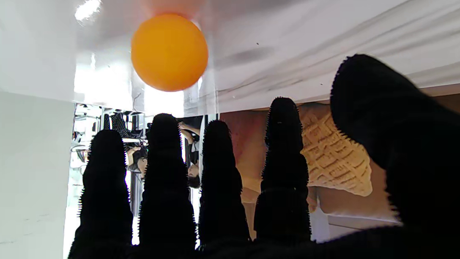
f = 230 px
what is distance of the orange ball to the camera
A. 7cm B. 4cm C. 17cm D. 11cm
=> D.
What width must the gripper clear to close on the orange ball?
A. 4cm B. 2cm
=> A.
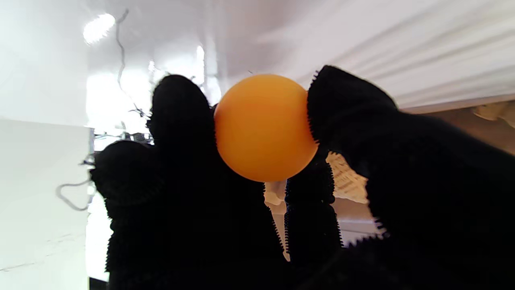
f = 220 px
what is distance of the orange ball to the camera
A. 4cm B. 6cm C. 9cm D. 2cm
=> C.
